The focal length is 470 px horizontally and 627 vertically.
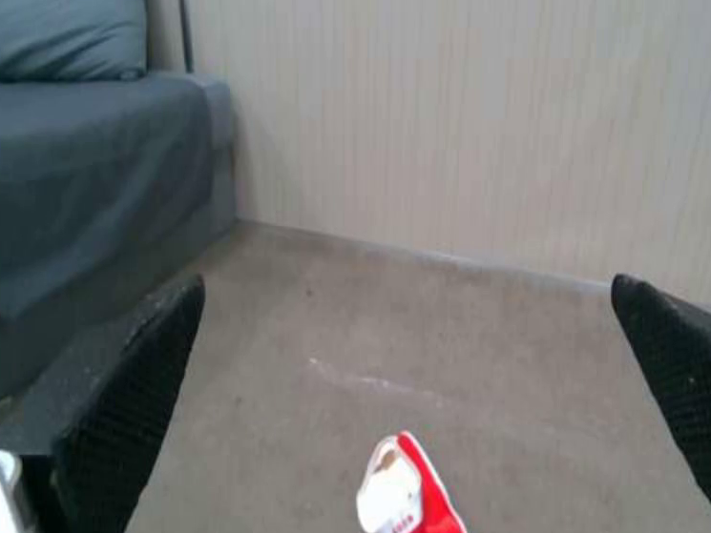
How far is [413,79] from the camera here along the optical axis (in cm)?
103.9

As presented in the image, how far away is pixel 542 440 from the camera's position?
677 mm

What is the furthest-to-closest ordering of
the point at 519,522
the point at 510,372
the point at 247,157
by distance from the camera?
1. the point at 247,157
2. the point at 510,372
3. the point at 519,522

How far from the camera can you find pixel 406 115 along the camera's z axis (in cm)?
107.0

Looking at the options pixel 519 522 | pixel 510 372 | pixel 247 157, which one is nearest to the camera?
pixel 519 522

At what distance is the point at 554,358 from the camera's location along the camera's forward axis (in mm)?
835

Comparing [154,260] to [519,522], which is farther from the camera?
[154,260]

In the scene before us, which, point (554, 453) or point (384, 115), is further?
point (384, 115)

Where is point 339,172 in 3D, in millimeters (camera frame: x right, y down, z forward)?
(-39, -177, 1174)

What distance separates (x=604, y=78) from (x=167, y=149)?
0.875 m

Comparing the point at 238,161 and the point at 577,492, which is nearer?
the point at 577,492

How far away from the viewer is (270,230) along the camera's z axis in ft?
4.119

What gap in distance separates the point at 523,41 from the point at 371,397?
618 millimetres

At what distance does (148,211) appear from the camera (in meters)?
0.915

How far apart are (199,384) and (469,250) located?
660mm

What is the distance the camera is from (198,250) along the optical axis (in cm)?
114.3

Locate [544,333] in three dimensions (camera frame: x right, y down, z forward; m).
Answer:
(0.372, 0.099, 0.902)

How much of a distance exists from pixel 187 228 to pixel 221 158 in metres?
0.179

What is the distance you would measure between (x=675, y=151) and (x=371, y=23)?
2.143 feet

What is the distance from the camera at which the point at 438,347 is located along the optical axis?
0.860 metres

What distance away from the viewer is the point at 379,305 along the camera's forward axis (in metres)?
0.972

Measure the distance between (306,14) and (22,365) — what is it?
0.765 m

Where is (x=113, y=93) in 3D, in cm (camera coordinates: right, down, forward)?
(-48.0, -25.7, 94.0)
